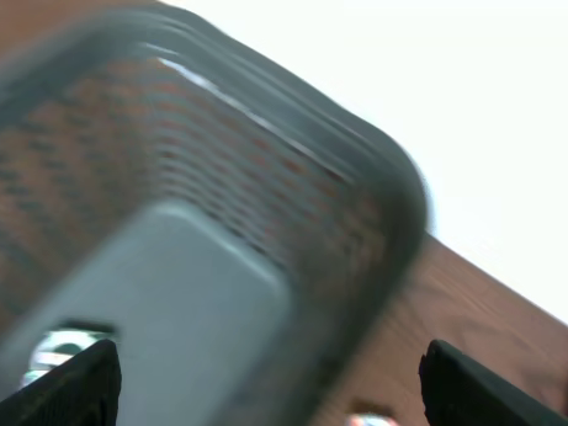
Query: Which way is the grey basket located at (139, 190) from the fingertips, left or right, and how far? Round it.
Result: 15 centimetres to the left
Query: How far is the grey basket beyond where the jaws currently end, along the gripper axis? Round it.
Result: about 36 centimetres
